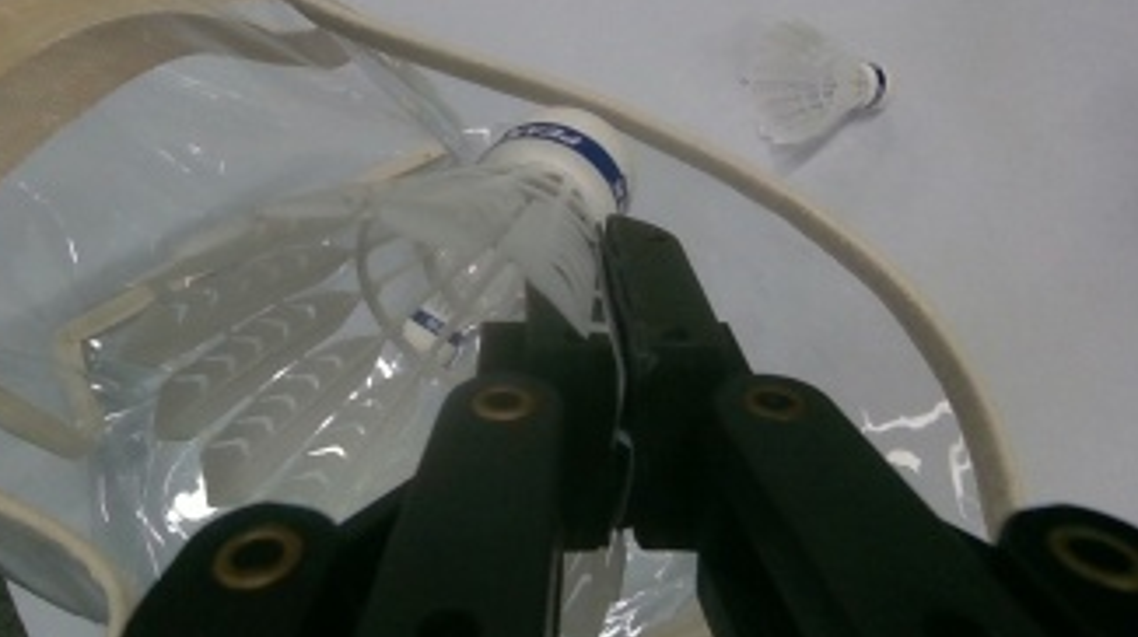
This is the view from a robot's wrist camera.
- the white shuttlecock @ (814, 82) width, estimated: 0.062 m
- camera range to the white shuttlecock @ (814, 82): 0.437 m
